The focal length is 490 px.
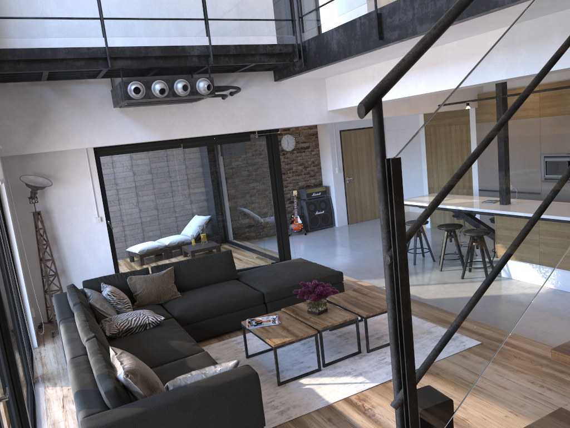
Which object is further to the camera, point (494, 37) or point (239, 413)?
point (494, 37)

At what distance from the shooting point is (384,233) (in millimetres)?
1150

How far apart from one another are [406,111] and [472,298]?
6893mm

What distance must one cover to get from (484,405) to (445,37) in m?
3.20

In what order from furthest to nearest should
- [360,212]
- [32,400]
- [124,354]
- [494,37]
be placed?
[360,212] → [494,37] → [32,400] → [124,354]

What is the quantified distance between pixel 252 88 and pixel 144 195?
217cm

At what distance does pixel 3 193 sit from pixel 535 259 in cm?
512

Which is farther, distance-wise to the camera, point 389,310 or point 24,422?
point 24,422

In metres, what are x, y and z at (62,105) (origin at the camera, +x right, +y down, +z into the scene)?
(-2.46, -1.28, 5.45)

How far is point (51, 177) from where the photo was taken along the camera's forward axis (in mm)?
5832

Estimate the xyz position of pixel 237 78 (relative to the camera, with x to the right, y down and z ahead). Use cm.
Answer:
(-61, -185, 637)

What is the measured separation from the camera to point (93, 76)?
5525mm

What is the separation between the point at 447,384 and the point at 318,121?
6.03m

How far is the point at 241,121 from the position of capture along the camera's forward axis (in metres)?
6.45

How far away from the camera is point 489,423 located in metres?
3.15

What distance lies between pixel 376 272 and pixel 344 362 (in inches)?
130

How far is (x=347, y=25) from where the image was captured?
5026 millimetres

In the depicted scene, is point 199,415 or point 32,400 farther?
point 32,400

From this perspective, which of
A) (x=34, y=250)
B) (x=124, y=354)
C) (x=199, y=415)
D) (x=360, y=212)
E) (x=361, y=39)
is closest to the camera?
(x=199, y=415)

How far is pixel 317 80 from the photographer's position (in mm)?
6920

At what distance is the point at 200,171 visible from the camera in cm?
716

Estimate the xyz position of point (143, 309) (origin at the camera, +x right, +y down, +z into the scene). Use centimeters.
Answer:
(-143, 88, 498)

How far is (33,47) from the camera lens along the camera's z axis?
5.61 meters
